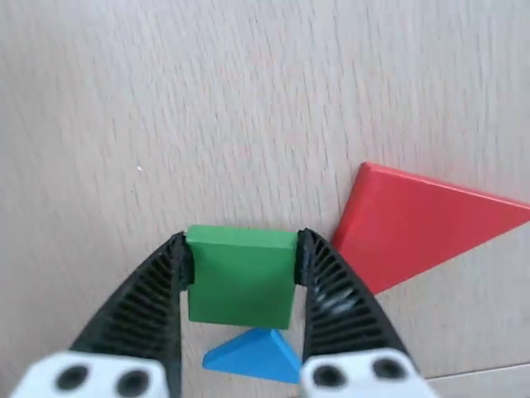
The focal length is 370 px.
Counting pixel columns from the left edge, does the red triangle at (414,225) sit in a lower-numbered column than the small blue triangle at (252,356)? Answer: no
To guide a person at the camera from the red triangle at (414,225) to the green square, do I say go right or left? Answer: left
